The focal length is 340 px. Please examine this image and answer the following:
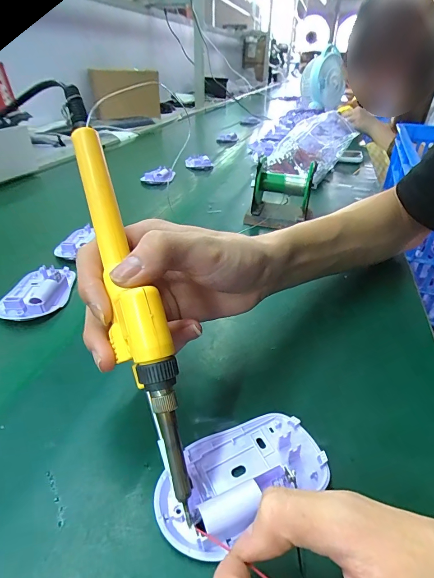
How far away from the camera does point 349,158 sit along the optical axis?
0.78m

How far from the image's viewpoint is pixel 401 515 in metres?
0.14

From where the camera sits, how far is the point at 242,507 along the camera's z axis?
172mm

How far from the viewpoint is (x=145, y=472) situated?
20.3cm

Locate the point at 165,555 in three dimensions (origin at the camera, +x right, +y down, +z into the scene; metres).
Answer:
(-0.025, 0.131, 0.169)

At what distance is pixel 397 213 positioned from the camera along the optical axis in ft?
1.17

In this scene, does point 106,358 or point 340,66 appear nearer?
point 106,358

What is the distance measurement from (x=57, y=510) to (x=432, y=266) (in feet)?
2.08

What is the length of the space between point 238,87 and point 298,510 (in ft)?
8.01

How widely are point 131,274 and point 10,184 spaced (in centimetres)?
59.7

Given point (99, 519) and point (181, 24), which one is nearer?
point (99, 519)

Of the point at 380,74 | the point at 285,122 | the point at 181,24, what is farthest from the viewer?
the point at 181,24

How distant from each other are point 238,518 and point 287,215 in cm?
41.6

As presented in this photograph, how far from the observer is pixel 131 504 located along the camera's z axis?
18.6 cm

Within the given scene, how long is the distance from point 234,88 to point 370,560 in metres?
2.41

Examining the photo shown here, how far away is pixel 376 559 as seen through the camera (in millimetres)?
125

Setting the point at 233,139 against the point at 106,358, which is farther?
the point at 233,139

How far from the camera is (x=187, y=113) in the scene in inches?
57.21

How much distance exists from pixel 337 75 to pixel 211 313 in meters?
1.50

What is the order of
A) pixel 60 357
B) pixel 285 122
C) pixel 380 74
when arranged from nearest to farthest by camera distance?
pixel 60 357 < pixel 380 74 < pixel 285 122

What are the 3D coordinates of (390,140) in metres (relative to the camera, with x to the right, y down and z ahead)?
(0.498, -0.425, 0.984)

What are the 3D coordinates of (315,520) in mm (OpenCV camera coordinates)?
(40, 94, 139)

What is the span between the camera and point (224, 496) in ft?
0.58
